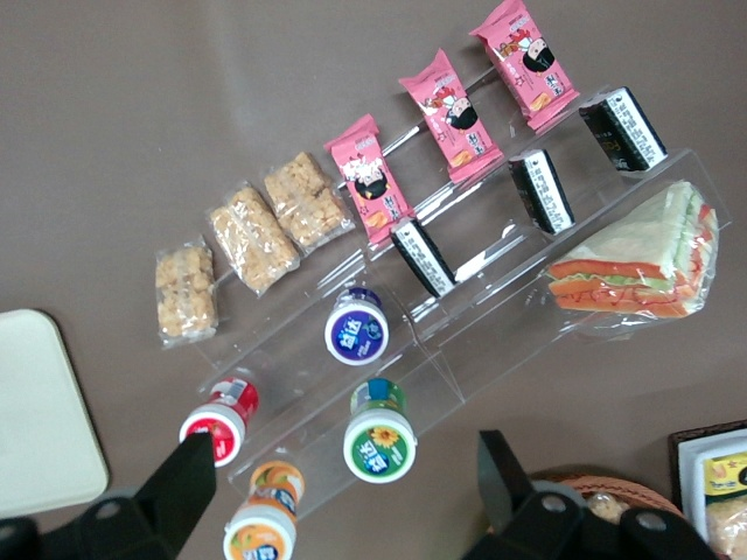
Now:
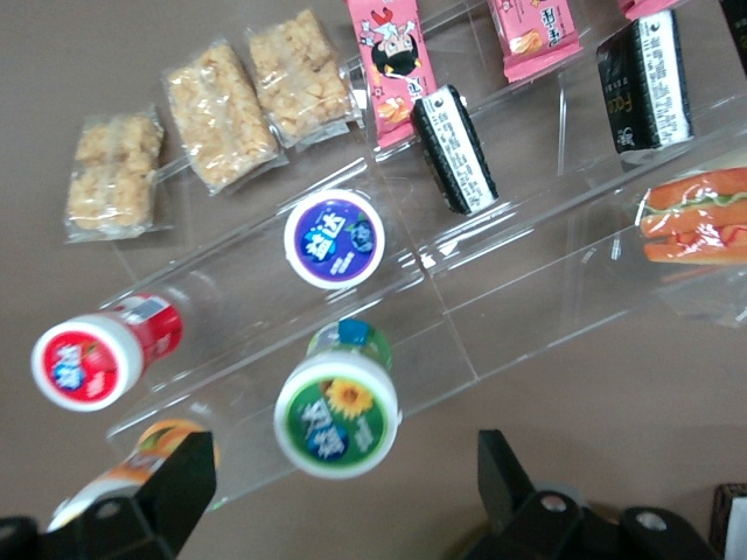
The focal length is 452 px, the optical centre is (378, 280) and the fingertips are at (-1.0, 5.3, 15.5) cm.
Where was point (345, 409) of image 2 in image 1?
[383, 443]
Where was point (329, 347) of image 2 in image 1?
[366, 405]
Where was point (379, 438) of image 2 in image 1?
[406, 455]
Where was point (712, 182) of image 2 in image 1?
[579, 266]
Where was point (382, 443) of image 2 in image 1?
[408, 458]
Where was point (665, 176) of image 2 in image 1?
[561, 251]
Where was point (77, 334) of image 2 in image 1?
[205, 419]
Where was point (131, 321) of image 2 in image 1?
[229, 402]
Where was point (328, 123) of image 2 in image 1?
[332, 234]
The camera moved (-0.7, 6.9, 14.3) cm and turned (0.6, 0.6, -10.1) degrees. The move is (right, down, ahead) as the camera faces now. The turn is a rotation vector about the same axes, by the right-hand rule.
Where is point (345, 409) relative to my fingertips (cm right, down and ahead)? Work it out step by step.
Same point in image 1: (383, 443)
Lens distortion: small
Without the rotation = (383, 443) rotated by (-0.6, -0.6, 10.1) degrees = (349, 446)
Disparity in y = 446 - 409 = 37 px
Pixels from centre = 446 - 280 = 166 px
Depth = (focal length * move down - pixels from centre * move ahead) / disparity = (452 * 6.9 - 166 * 14.3) / 37 = (3118.8 - 2373.8) / 37 = 745 / 37 = 20.1 cm
Right of the camera = (x - centre x) * depth / focal length = (345 - 378) * 20.1 / 452 = -1.5 cm
Down from the camera = (y - centre y) * depth / focal length = (409 - 280) * 20.1 / 452 = 5.7 cm
From the fingertips = (right, down, depth) - fingertips = (-1.5, 5.7, 20.1) - (-1.0, 5.3, 15.5) = (-0.5, 0.4, 4.6) cm
Between the fingers? no
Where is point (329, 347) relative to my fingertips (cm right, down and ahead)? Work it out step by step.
Same point in image 1: (366, 405)
Lens distortion: small
Without the rotation = (366, 405) rotated by (-0.6, -0.6, 10.1) degrees = (339, 406)
Disparity in y = 406 - 347 = 59 px
Pixels from centre = 406 - 280 = 126 px
Depth = (focal length * move down - pixels from centre * move ahead) / disparity = (452 * 6.9 - 126 * 14.3) / 59 = (3118.8 - 1801.8) / 59 = 1317 / 59 = 22.3 cm
Right of the camera = (x - centre x) * depth / focal length = (329 - 378) * 22.3 / 452 = -2.4 cm
Down from the camera = (y - centre y) * depth / focal length = (347 - 280) * 22.3 / 452 = 3.3 cm
From the fingertips = (right, down, depth) - fingertips = (-2.4, 3.3, 22.3) - (-1.0, 5.3, 15.5) = (-1.4, -2.0, 6.8) cm
Between the fingers? no
